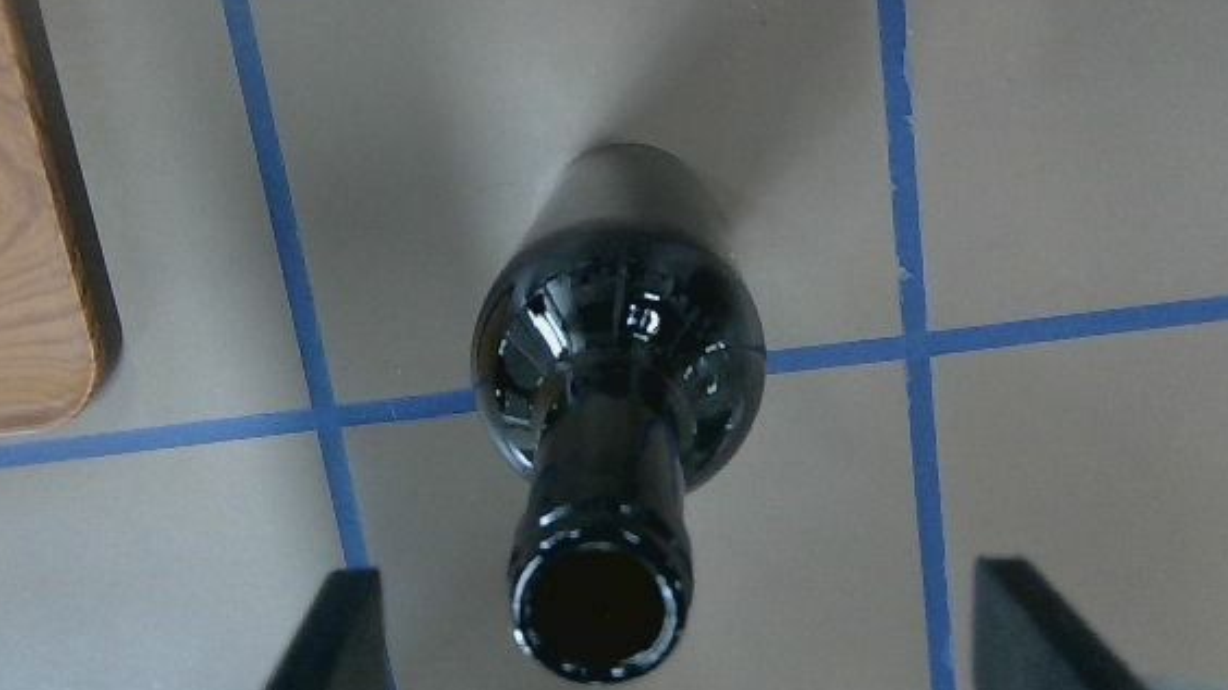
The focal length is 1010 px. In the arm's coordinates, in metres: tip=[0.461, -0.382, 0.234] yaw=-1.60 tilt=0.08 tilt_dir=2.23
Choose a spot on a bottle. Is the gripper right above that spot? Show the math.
Bottle: pixel (619, 353)
Going straight down, the gripper lands at: (671, 582)
Error right in the picture ~ -0.011 m
Error up in the picture ~ 0.018 m
Picture right, in the arm's axes = (cos(yaw), sin(yaw)) = (cos(-1.60), sin(-1.60)) = (-0.029, -1.000)
Picture up, in the arm's axes = (-sin(yaw), cos(yaw)) = (1.000, -0.029)
Move = error right * picture right + error up * picture up = -0.011 * (-0.029, -1.000) + 0.018 * (1.000, -0.029) = (0.018, 0.010) m
Goal = tip + move = (0.461, -0.382) + (0.018, 0.010) = (0.479, -0.372) m
Distance to move = sqrt(0.018**2 + 0.010**2) = 0.021 m
Lined up (within 0.02 m)? 0.021 >= 0.02, so no
